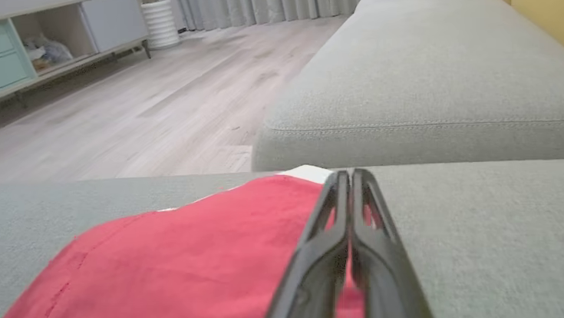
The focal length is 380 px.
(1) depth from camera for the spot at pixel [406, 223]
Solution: The depth is 255 mm.
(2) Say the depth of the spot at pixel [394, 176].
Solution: Its depth is about 328 mm.
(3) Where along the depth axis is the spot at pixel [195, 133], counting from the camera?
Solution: Depth: 1516 mm.
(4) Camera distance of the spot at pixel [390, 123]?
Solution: The camera is 510 mm from the spot at pixel [390, 123].
